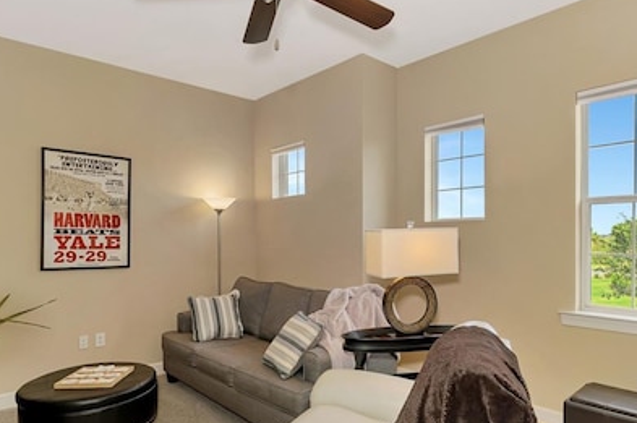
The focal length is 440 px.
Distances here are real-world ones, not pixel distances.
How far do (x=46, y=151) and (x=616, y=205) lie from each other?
166 inches

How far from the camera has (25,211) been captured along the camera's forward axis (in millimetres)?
3582

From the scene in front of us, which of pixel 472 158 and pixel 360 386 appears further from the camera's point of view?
pixel 472 158

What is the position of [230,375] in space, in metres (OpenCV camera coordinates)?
(-0.59, 1.12, 2.96)

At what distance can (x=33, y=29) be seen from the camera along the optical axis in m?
3.42

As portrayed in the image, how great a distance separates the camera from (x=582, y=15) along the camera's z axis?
2.90 metres

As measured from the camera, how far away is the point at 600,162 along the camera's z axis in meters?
2.89

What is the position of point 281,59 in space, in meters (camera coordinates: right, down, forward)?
(-0.31, -1.29, 3.90)

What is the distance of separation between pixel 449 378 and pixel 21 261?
11.7 feet

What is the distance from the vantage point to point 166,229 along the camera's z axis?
430 cm

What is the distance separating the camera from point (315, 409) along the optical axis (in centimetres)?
209

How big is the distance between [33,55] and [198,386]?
294 centimetres

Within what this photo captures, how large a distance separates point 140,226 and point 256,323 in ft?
4.73

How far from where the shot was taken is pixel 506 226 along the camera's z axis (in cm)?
322

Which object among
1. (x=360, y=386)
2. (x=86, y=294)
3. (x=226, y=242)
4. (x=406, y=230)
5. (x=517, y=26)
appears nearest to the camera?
(x=360, y=386)

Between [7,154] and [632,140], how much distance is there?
445cm

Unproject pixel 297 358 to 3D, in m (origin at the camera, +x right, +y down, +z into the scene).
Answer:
(-0.13, 0.91, 2.66)

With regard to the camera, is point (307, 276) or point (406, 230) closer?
point (406, 230)

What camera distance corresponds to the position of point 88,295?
3.83 m

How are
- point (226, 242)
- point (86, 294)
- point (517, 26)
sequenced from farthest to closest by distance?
1. point (226, 242)
2. point (86, 294)
3. point (517, 26)

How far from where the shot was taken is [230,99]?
4.85m

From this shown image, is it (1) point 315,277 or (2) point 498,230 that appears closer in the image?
(2) point 498,230

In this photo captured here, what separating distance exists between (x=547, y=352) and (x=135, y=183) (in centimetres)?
366
